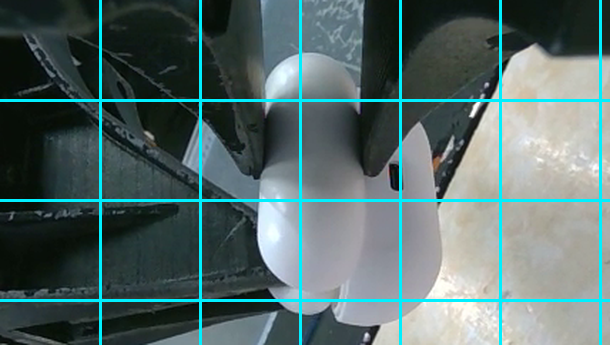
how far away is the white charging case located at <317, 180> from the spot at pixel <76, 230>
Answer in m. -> 0.070 m
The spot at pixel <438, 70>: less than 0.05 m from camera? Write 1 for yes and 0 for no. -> 0
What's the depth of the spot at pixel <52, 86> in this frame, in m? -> 0.174 m
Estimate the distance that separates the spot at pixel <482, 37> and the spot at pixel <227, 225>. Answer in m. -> 0.094 m
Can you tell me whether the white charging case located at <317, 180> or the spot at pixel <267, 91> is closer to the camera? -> The white charging case located at <317, 180>
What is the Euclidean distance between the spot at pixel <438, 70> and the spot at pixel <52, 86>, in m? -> 0.124 m
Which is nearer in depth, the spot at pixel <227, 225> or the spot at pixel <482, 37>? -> The spot at pixel <482, 37>
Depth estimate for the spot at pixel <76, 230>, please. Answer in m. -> 0.160 m
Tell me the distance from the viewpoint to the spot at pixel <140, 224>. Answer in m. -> 0.159 m
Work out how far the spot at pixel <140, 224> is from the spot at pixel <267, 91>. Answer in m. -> 0.047 m
